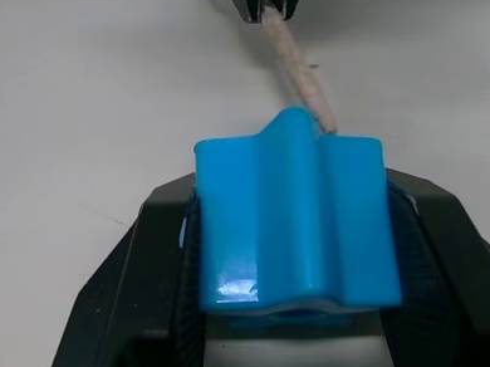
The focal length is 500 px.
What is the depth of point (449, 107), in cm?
11.0
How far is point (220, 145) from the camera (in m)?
0.084
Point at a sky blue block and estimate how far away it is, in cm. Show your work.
Position in the image: (295, 235)
Edges: (294, 108), (301, 312)
Apparent span = sqrt((301 - 294)**2 + (312 - 108)**2) = 204 px
True span ~ 3.0 cm
Depth = focal length * true span / apparent span = 500 * 3.0 / 204 = 7.4 cm
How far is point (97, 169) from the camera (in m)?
0.103
